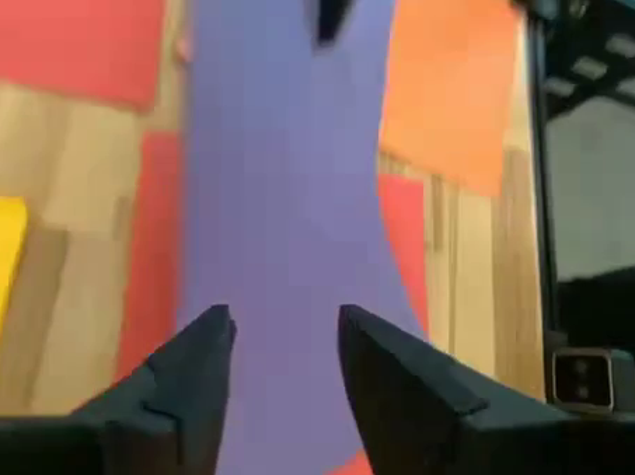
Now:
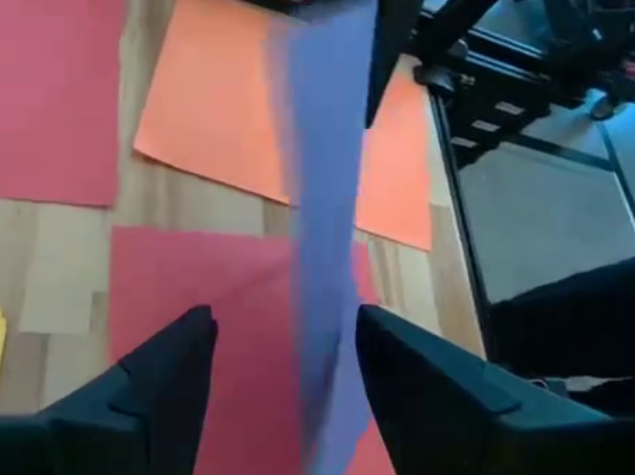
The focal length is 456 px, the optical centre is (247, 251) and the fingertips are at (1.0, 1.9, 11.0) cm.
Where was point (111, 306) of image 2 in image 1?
[136, 214]
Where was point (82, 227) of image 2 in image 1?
[113, 129]
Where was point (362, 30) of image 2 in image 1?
out of view
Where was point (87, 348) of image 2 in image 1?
[109, 254]
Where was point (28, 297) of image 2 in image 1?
[53, 194]
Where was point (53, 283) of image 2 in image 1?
[80, 182]
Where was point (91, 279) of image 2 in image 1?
[118, 181]
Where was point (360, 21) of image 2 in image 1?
out of view
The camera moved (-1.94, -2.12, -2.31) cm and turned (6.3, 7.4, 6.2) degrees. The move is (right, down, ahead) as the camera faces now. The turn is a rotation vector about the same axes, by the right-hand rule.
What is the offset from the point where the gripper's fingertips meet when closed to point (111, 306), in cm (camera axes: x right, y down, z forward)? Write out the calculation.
In image 1: (136, 214)
Lens distortion: small
With the camera's turn undone = (136, 214) rotated by (-6.3, -7.4, -6.2) degrees = (71, 280)
Parallax in x = 71 - 111 = -40 px
Pixels from centre = 71 - 247 = -176 px
Depth = (focal length · move right - pixels from centre · move ahead) / parallax = (456 · (-1.94) - (-176) · (-2.31)) / (-40) = (-884.64 - 406.56) / (-40) = -1291.2 / (-40) = 32.3 cm
Right of the camera = (x - centre x) · depth / focal length = (111 - 247) · 32.3 / 456 = -9.6 cm
Down from the camera = (y - centre y) · depth / focal length = (306 - 251) · 32.3 / 456 = 3.9 cm
Offset = (right, down, depth) - fingertips = (-9.6, 3.9, 32.3) - (1.0, 1.9, 11.0) = (-10.6, 2.0, 21.3) cm
Between the fingers? no
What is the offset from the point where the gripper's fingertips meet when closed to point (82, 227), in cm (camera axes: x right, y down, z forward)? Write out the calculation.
In image 1: (113, 129)
Lens distortion: small
With the camera's turn undone = (113, 129) rotated by (-6.3, -7.4, -6.2) degrees = (40, 195)
Parallax in x = 40 - 82 = -42 px
Pixels from centre = 40 - 247 = -207 px
Depth = (focal length · move right - pixels from centre · move ahead) / parallax = (456 · (-1.94) - (-207) · (-2.31)) / (-42) = (-884.64 - 478.17) / (-42) = -1362.81 / (-42) = 32.4 cm
Right of the camera = (x - centre x) · depth / focal length = (82 - 247) · 32.4 / 456 = -11.7 cm
Down from the camera = (y - centre y) · depth / focal length = (227 - 251) · 32.4 / 456 = -1.7 cm
Offset = (right, down, depth) - fingertips = (-11.7, -1.7, 32.4) - (1.0, 1.9, 11.0) = (-12.7, -3.6, 21.4) cm
Between the fingers? no
